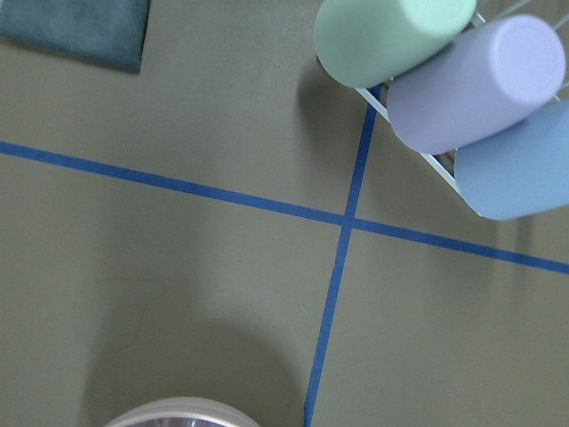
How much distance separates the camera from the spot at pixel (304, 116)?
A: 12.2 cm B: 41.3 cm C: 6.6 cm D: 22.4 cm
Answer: B
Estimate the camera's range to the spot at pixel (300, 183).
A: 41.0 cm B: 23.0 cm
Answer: A
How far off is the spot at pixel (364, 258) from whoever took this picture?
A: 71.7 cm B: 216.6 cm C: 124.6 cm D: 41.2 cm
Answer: D
